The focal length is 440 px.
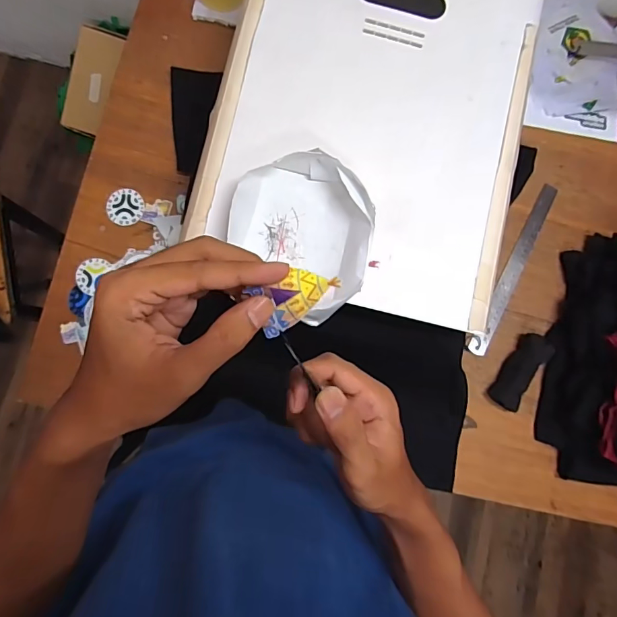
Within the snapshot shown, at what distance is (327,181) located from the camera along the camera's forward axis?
0.524 metres

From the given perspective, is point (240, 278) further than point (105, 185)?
No

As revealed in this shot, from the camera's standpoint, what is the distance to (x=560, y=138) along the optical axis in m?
0.780

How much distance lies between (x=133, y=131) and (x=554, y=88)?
2.401 feet

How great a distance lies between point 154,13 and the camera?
695 millimetres

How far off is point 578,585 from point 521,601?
0.224 meters

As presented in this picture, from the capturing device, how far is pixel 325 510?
1.320 ft

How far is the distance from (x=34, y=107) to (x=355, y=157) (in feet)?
4.739

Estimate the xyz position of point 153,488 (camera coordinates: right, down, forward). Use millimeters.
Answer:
(-142, 163, 405)

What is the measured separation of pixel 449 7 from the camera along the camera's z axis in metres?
0.574

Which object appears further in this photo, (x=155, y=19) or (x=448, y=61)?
(x=155, y=19)

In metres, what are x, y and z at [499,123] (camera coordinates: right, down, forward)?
(0.252, -0.246, 0.575)

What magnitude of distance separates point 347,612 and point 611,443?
535 millimetres

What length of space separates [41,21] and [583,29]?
1636 mm

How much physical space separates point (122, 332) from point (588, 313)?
719 mm

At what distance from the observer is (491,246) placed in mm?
569

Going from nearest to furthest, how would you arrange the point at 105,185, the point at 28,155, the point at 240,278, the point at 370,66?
the point at 240,278, the point at 370,66, the point at 105,185, the point at 28,155

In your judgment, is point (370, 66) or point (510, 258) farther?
point (510, 258)

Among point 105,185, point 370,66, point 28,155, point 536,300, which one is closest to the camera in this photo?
point 370,66

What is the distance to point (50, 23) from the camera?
1405 mm

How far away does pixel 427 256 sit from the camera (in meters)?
0.560

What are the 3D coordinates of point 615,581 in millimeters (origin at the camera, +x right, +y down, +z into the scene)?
(1029, 913, 1586)

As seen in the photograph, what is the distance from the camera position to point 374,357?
2.369ft
